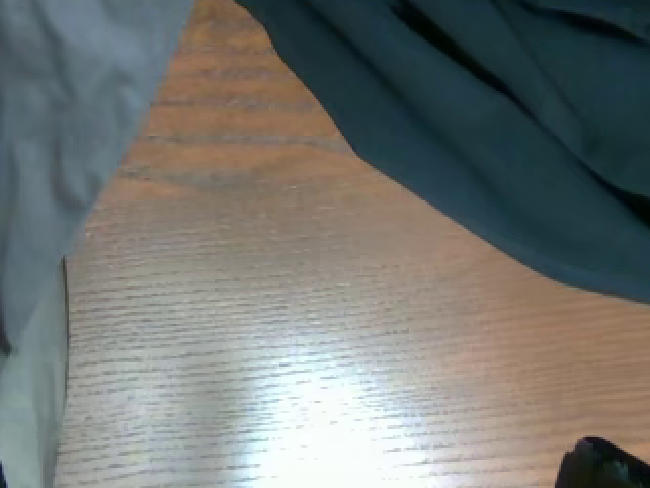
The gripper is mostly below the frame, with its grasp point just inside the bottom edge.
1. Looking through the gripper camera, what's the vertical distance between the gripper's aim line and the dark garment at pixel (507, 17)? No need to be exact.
up by 35 mm
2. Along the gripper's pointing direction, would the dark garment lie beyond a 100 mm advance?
yep
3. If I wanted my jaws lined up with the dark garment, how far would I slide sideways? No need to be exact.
right by 97 mm
